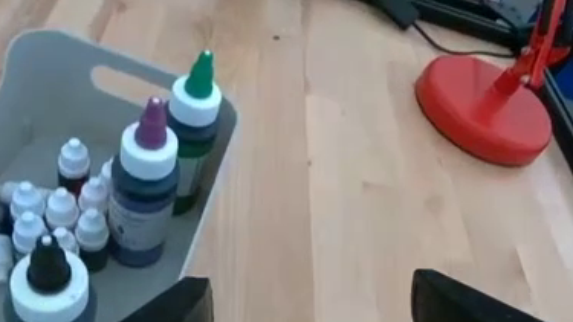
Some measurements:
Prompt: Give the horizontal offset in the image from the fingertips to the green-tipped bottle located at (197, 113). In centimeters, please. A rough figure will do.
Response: left by 5 cm

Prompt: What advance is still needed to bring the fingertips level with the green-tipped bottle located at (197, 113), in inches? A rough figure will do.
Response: 7 in

